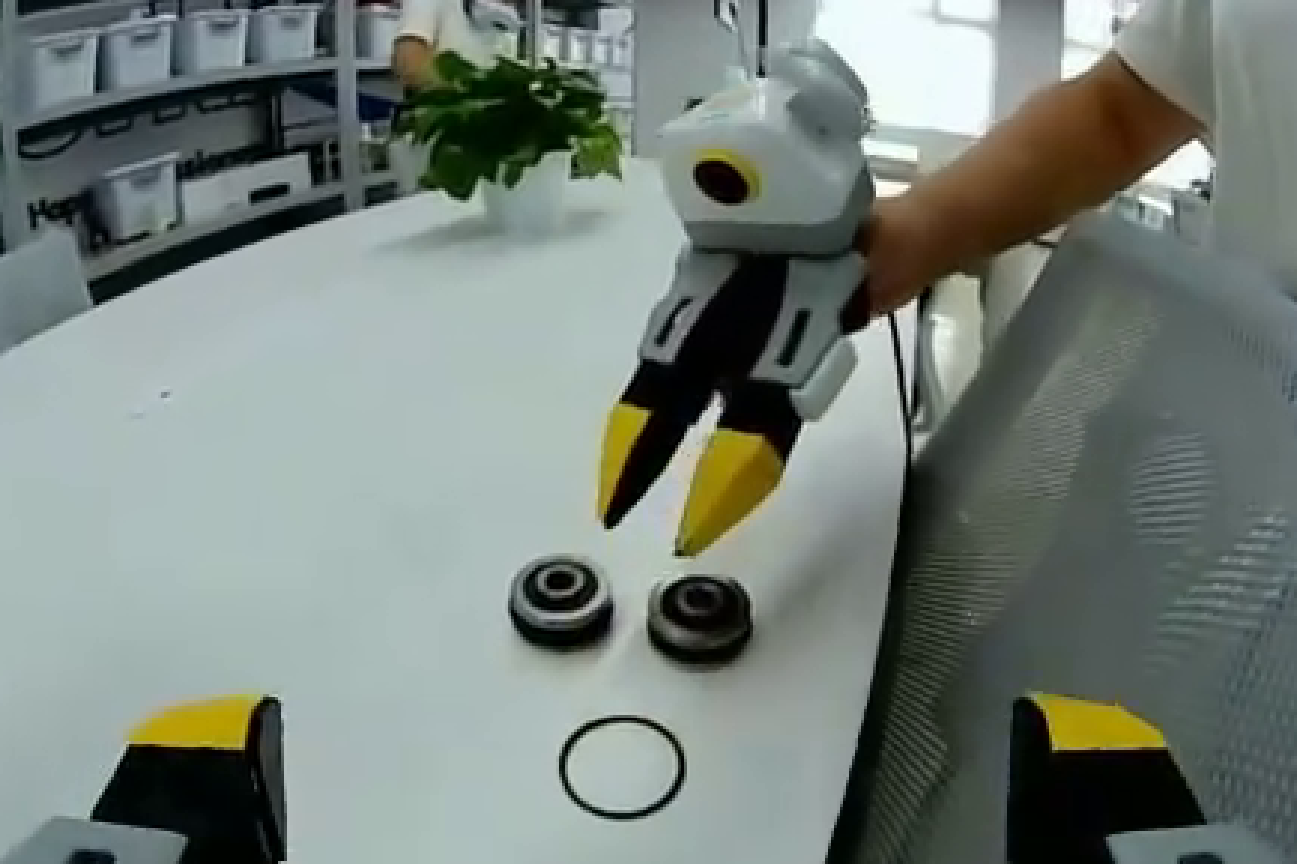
Side to side, the width of one of the wheels is about 4.2cm.
Along the camera's viewing axis, the wheels are 24.9cm out.
